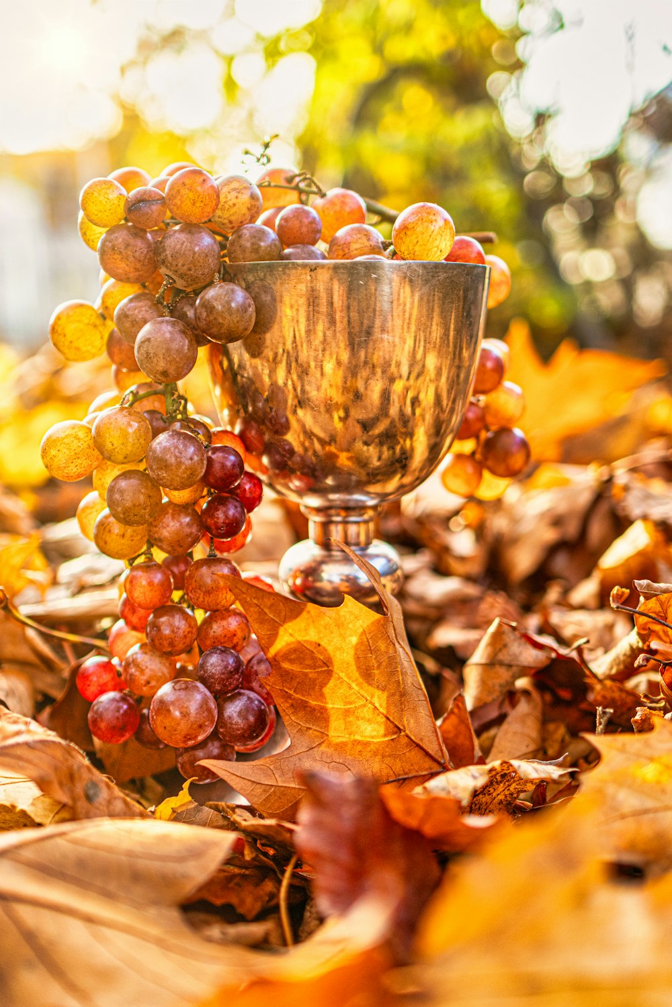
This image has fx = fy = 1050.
- What's the depth of the green grape near (78, 330) in this frame? Reply in plain English.
- Estimated at 0.363 metres.
- How far is the golden yellow grape near (423, 233) away from the dry maple leaf near (334, 697)? Reply in plain English.
- Straight line: 0.151 metres.
- At what distance from the camera does the single grape near (183, 713) appear? Reply in plain English.
- Roughly 0.311 metres.
- Give me the direct distance from the metal goblet near (349, 396) to pixel (265, 624). Reply in plain English.
- My estimate is 0.085 metres.
- Guess how far the bunch of grapes near (177, 449) is from the lens. Reply in plain English.
- 0.314 metres from the camera.
